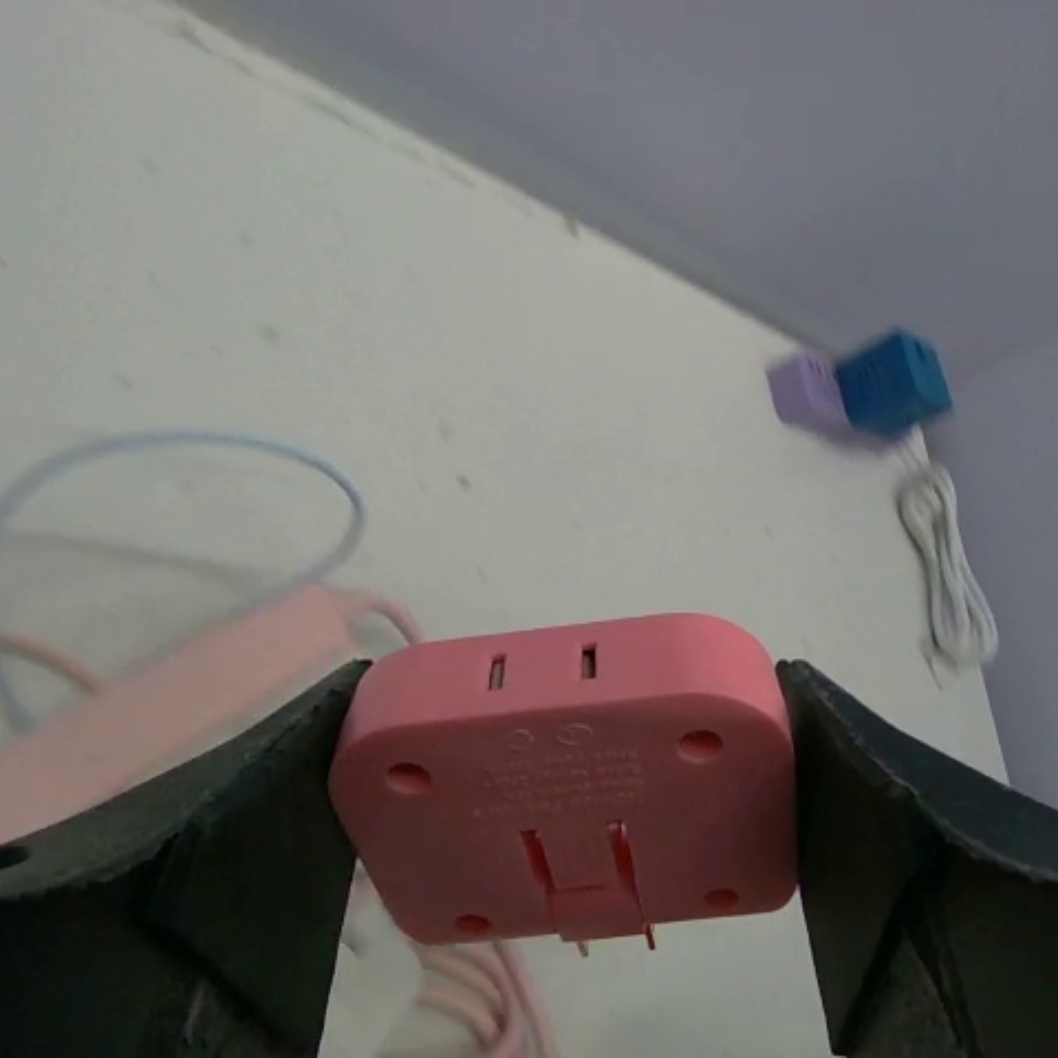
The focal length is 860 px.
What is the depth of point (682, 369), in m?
0.583
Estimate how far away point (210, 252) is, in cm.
36.2
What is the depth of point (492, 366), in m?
0.457
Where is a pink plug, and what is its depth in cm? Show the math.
Location: (583, 781)
Edges: (341, 816), (791, 762)
Size in the image = √((791 - 341)² + (816 - 762)²) = 453 px
Physical size ≈ 6.5 cm
Distance = focal length × physical size / size in the image = 860 × 6.5 / 453 = 12.3 cm
